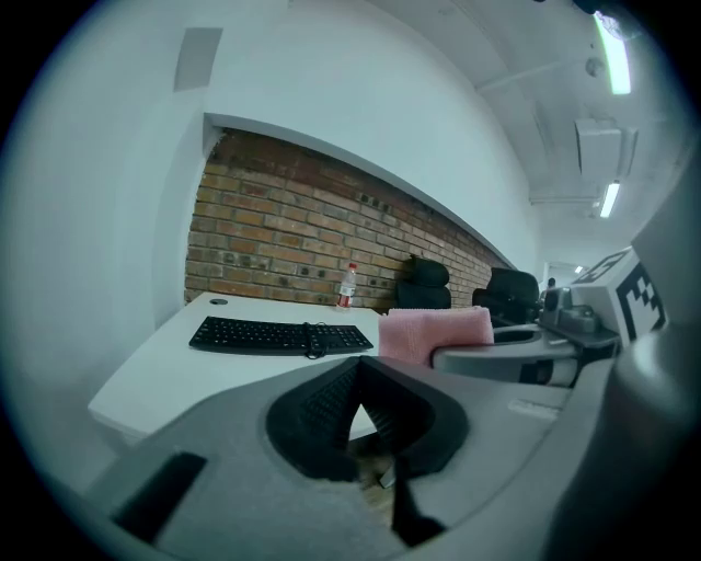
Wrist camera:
By how much does the camera's distance to point [418, 338] exceed its distance to point [469, 389], in inches? Answer: 2.8 inches.
Point [292, 359] or point [472, 285]: which one is nearer the camera? Answer: Point [292, 359].
i need the depth for the keyboard @ [278, 335]
Use inches. Answer: 15.3 inches.
Ranking point [336, 205] and point [395, 378] by distance from the camera, which comes out farther? Answer: Point [336, 205].
How far away does point [381, 145] sit from the point where this was shot, in inches? Answer: 24.5 inches.
